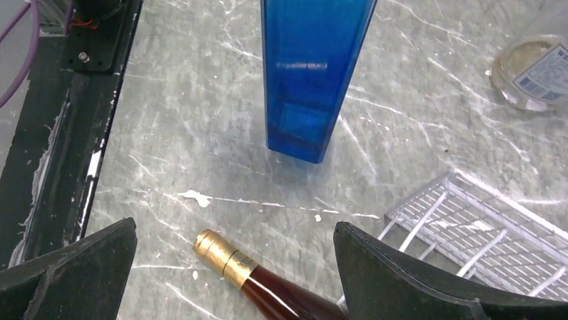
Which of the two gets the larger horizontal pixel coordinate, the racked blue bottle at (314, 29) or the gold cap at (226, 259)?
A: the racked blue bottle B: the gold cap
A: the racked blue bottle
If the two objects were actually the same size, which would look smaller in the image, the gold cap at (226, 259) or the racked blue bottle at (314, 29)?
A: the gold cap B: the racked blue bottle
A: the gold cap
Switching sharp focus from the racked blue bottle at (314, 29) to the gold cap at (226, 259), should the focus distance move nearer or farther?
A: nearer B: farther
B: farther
